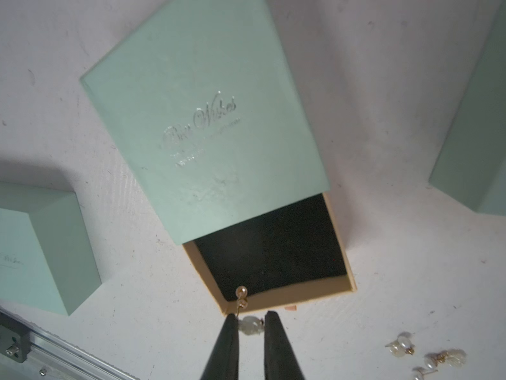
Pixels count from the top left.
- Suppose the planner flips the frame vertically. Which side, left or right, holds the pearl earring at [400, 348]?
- right
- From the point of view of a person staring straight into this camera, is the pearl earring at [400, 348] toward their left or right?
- left
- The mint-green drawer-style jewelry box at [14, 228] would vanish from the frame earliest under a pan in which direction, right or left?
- right
